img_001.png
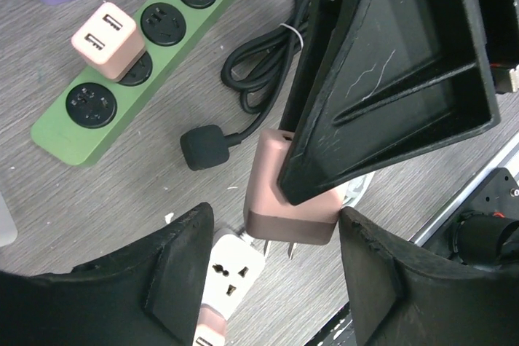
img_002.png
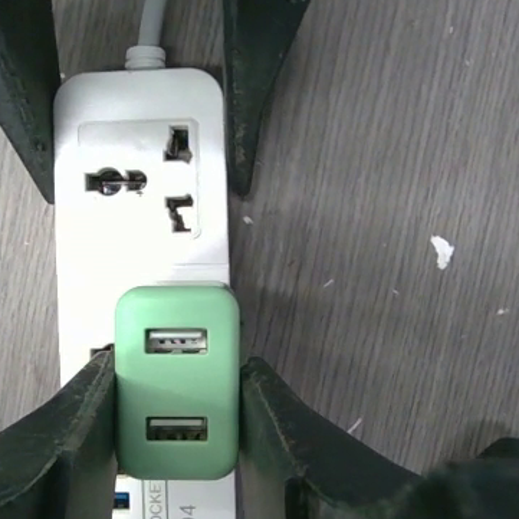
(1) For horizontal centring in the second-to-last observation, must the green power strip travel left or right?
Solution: right
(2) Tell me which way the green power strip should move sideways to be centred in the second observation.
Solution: right
